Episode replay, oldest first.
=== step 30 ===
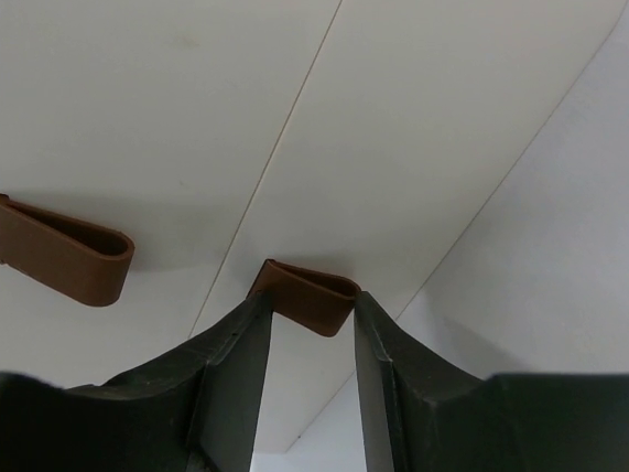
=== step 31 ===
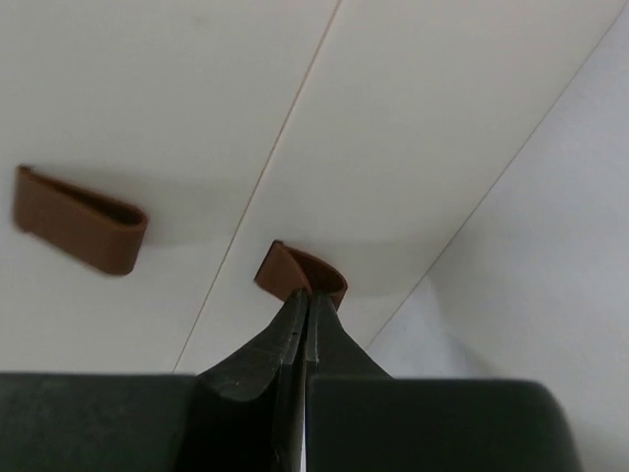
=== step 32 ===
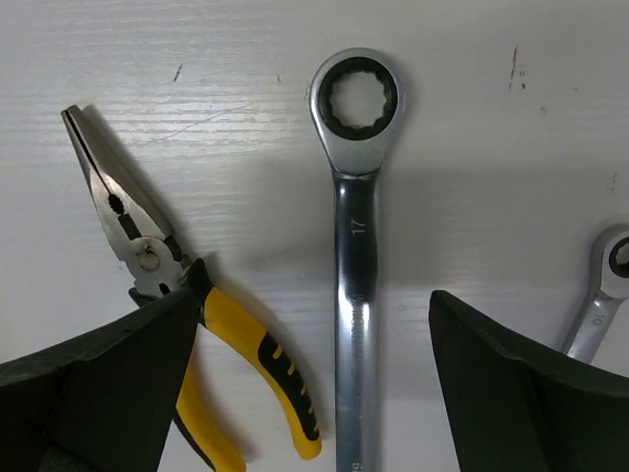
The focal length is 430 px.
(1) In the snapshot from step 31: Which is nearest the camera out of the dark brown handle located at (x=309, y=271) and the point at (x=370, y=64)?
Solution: It's the point at (x=370, y=64).
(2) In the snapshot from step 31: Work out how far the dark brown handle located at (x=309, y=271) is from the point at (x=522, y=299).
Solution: Straight line: 2.7 inches.
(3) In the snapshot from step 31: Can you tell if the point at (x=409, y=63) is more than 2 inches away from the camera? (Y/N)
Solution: Y
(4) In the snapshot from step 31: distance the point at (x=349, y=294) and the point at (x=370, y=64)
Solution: My estimate is 3.6 inches.
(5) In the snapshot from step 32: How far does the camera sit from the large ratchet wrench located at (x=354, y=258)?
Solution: About 6.3 inches from the camera.
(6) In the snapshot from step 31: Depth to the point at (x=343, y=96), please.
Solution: 4.8 inches from the camera.
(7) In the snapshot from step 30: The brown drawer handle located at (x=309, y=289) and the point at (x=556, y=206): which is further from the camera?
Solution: The brown drawer handle located at (x=309, y=289) is deeper.
